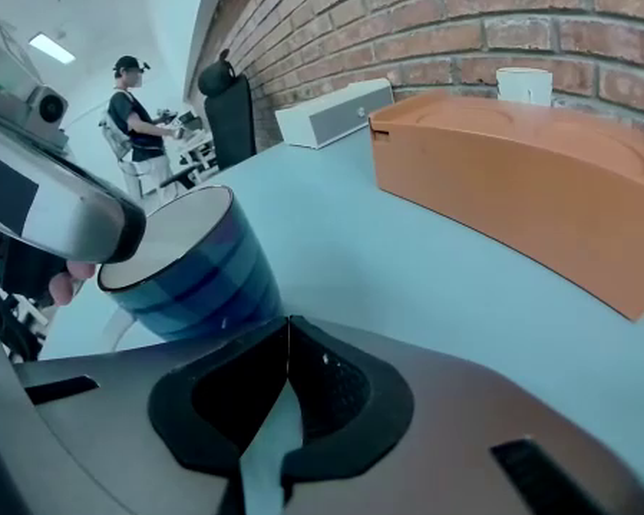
The camera sees pixel (x=257, y=112) at a depth of 101.0 centimetres.
Weighing pixel (x=270, y=92) against pixel (x=237, y=147) for camera distance, the nearer is pixel (x=270, y=92).
In this photo, of pixel (x=202, y=165) and pixel (x=423, y=293), the one closer to the camera is pixel (x=423, y=293).
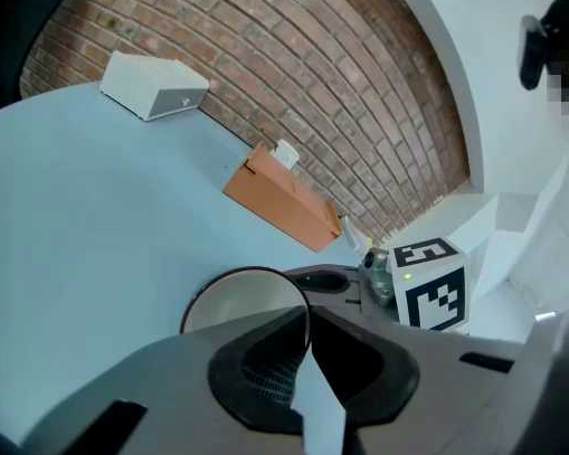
The camera sees pixel (x=417, y=187) at a depth of 61.7 centimetres.
Weighing pixel (x=331, y=311) against pixel (x=151, y=219) for camera distance, the nearer is pixel (x=331, y=311).
In this photo, of pixel (x=350, y=199) and pixel (x=303, y=120), the one closer to the camera is pixel (x=303, y=120).
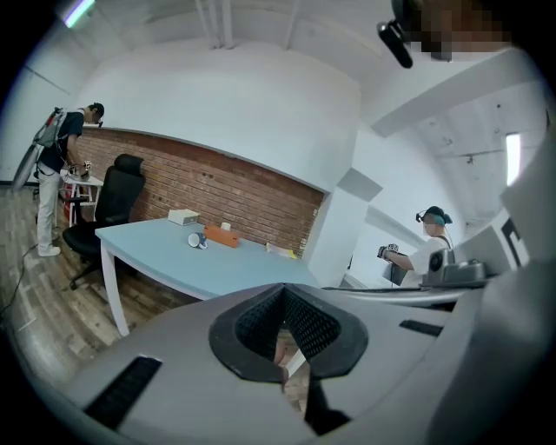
The camera sees pixel (x=234, y=161) at a depth of 107.4 centimetres.
Weighing pixel (x=183, y=255) against the brick wall at pixel (x=234, y=195) for camera distance, the nearer is pixel (x=183, y=255).
In this photo, of pixel (x=292, y=181) and pixel (x=376, y=248), the one closer to the camera is pixel (x=292, y=181).
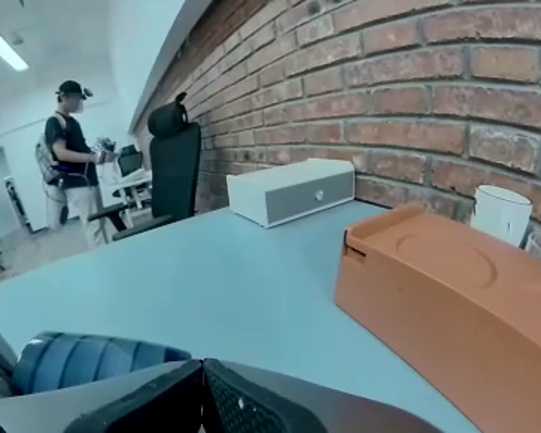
The camera sees pixel (x=9, y=197) at a depth of 237.1 centimetres.
Weighing the cup at pixel (x=97, y=357) against pixel (x=300, y=220) for camera distance, the nearer is the cup at pixel (x=97, y=357).
In this photo, of pixel (x=79, y=55) and pixel (x=283, y=330), the one closer to the camera is pixel (x=283, y=330).
